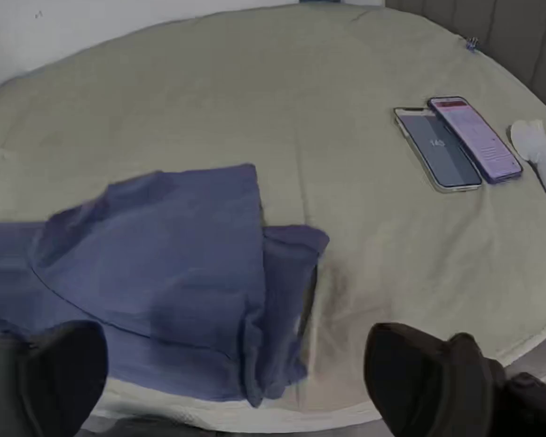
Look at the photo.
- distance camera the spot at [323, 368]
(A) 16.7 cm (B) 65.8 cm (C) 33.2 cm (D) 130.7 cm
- (A)
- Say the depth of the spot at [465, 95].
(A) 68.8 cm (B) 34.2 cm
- (B)
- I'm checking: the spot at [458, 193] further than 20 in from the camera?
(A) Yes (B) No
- (B)
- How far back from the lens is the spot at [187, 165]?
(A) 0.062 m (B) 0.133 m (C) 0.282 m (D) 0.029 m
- (C)
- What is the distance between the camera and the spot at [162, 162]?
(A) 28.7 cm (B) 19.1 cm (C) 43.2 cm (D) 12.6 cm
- (A)
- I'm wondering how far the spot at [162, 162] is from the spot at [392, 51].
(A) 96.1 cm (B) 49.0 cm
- (B)
